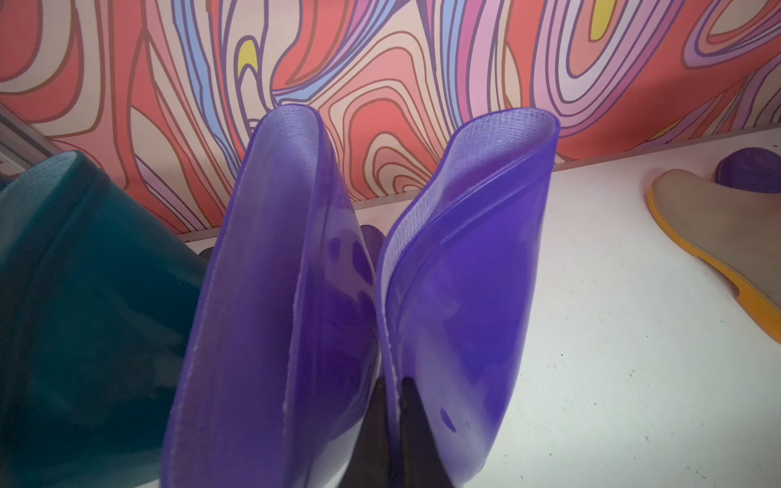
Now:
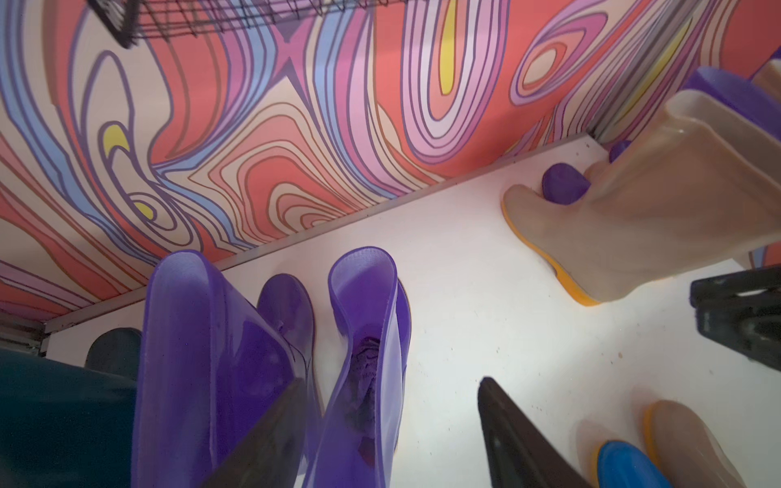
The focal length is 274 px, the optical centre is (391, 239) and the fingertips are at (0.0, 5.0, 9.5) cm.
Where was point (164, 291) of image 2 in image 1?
[267, 150]
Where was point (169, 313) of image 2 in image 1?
[268, 175]
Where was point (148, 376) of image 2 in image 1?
[236, 215]
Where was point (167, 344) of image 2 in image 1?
[261, 201]
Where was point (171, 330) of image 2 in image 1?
[267, 191]
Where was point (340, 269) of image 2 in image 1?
[469, 136]
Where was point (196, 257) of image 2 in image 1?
[306, 121]
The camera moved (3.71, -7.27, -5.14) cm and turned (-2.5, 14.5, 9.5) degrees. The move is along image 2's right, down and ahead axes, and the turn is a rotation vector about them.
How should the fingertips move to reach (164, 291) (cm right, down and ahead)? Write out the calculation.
Same point in image 1: (267, 150)
Lens distortion: small
Corrected for the turn = (267, 150) rotated by (2.5, -14.5, -9.5) degrees = (150, 152)
Disparity in y = 152 - 291 = -139 px
Pixels from centre = 152 - 239 = -87 px
Depth = (focal length * move down - pixels from centre * move ahead) / disparity = (274 * (-7.27) - (-87) * (-5.14)) / (-139) = (-1991.98 - 447.18) / (-139) = -2439.16 / (-139) = 17.5 cm
Right of the camera ~ -14.6 cm
Down from the camera ~ 3.1 cm
From the fingertips = (right, down, depth) - fingertips = (-14.6, 3.1, 17.5) - (0.0, 5.0, 9.5) = (-14.6, -1.9, 8.0) cm
If I closed now, would that point be between the fingertips? no
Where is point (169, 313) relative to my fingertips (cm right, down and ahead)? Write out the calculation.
Same point in image 1: (268, 175)
Lens distortion: small
Corrected for the turn = (268, 175) rotated by (2.5, -14.5, -9.5) degrees = (157, 182)
Disparity in y = 182 - 313 = -131 px
Pixels from centre = 182 - 239 = -57 px
Depth = (focal length * move down - pixels from centre * move ahead) / disparity = (274 * (-7.27) - (-57) * (-5.14)) / (-131) = (-1991.98 - 292.98) / (-131) = -2284.96 / (-131) = 17.4 cm
Right of the camera ~ -14.2 cm
Down from the camera ~ 4.4 cm
From the fingertips = (right, down, depth) - fingertips = (-14.2, 4.4, 17.4) - (0.0, 5.0, 9.5) = (-14.2, -0.6, 7.9) cm
If I closed now, would that point be between the fingertips? no
